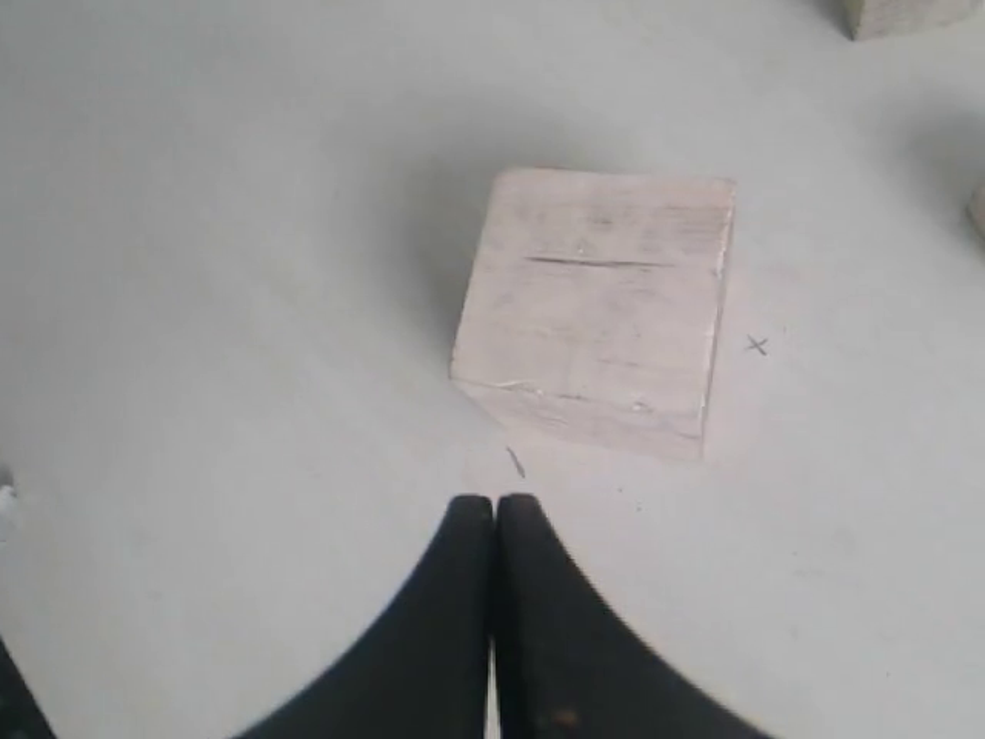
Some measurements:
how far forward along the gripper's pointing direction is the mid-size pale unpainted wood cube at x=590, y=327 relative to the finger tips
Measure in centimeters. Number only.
11.7
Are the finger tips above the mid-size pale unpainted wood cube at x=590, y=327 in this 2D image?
no
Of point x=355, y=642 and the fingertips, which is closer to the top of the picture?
the fingertips
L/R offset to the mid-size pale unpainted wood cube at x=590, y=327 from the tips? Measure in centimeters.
3.3 right
